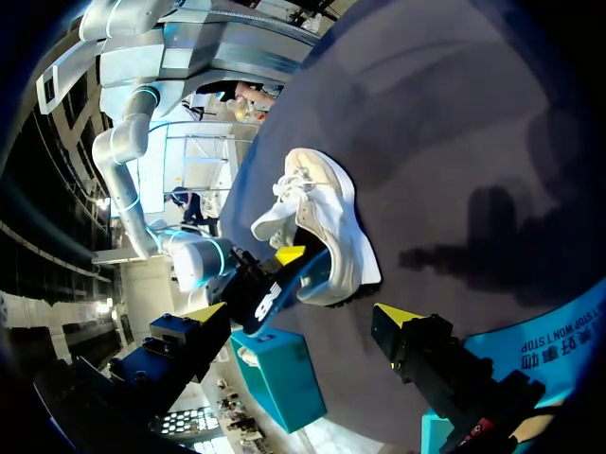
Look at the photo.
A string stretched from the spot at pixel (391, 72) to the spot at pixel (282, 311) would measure 25.1 in.
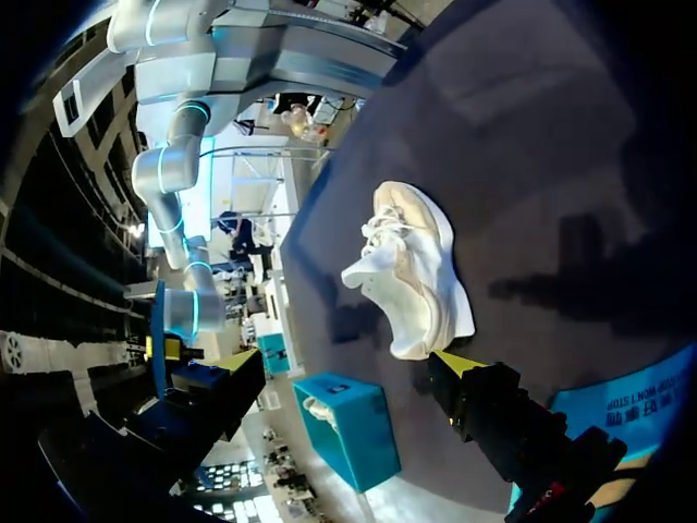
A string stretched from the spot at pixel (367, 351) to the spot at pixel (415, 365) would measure 6.6 in.
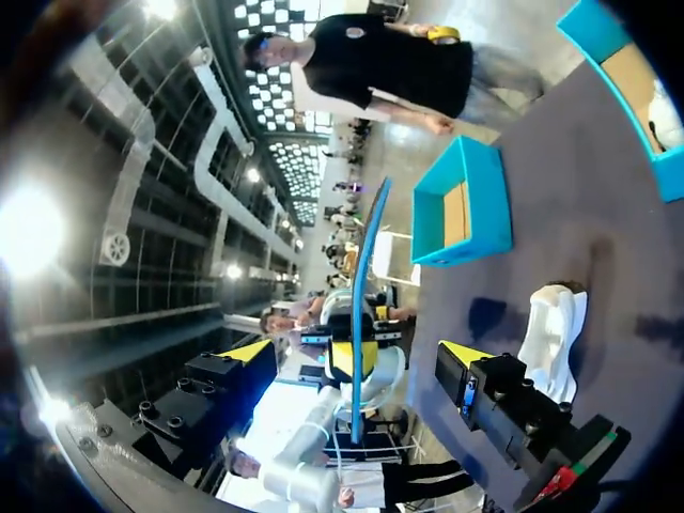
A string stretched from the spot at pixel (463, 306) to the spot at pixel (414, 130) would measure 151.2 in.
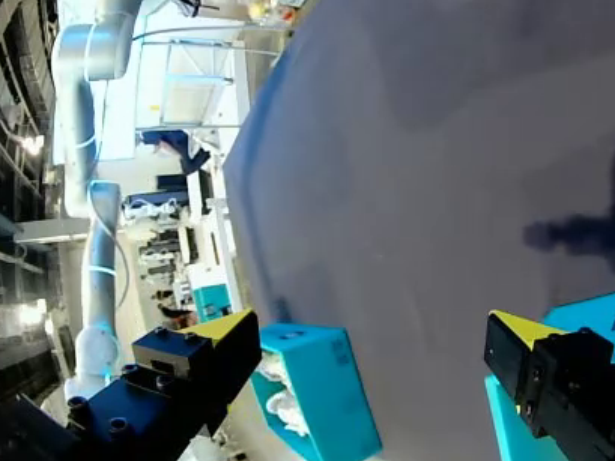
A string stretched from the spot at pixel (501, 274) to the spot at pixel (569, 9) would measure 11.6 in.
